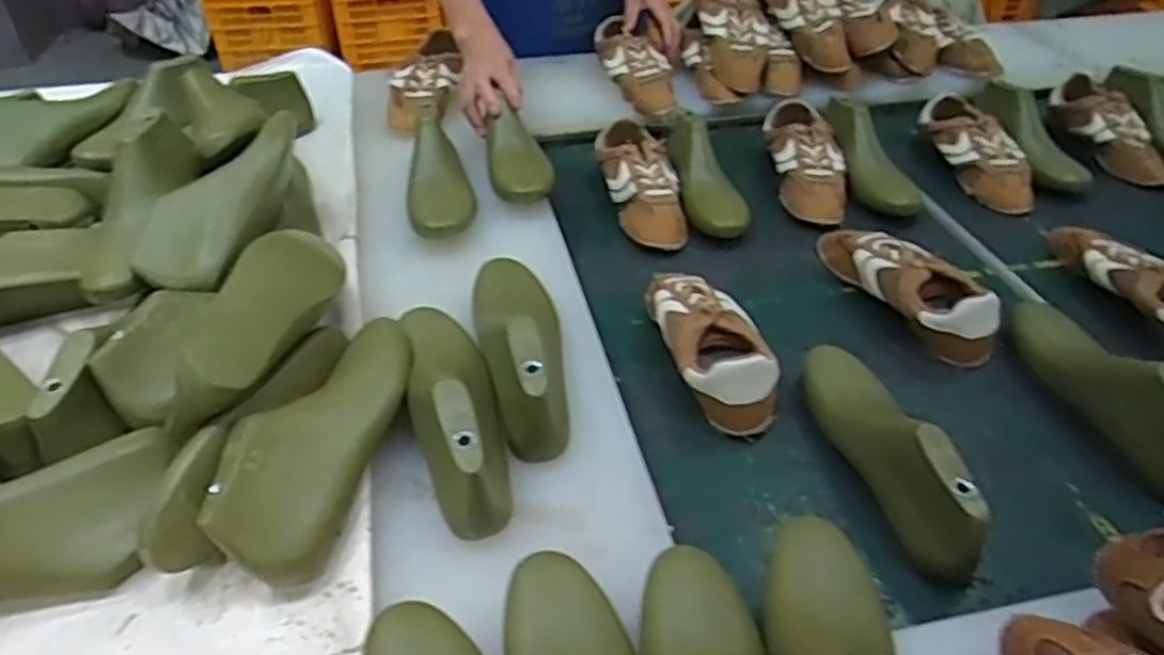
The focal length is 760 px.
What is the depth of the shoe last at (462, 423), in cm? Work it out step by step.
Opposite edges: (430, 307), (481, 539)
Physical size across the line of sight ≈ 20.4 cm
Size in the image = √((481 - 430)² + (539 - 307)²) = 238 px
Distance = focal length × physical size / size in the image = 760 × 20.4 / 238 = 65.1 cm
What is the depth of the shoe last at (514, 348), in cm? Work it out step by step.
Opposite edges: (498, 258), (549, 461)
Physical size across the line of sight ≈ 19.5 cm
Size in the image = √((549 - 498)² + (461 - 258)²) = 209 px
Distance = focal length × physical size / size in the image = 760 × 19.5 / 209 = 70.9 cm
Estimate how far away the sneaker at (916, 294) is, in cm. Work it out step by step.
Opposite edges: (821, 235), (991, 355)
Physical size across the line of sight ≈ 24.2 cm
Size in the image = √((991 - 821)² + (355 - 235)²) = 208 px
Distance = focal length × physical size / size in the image = 760 × 24.2 / 208 = 88.4 cm
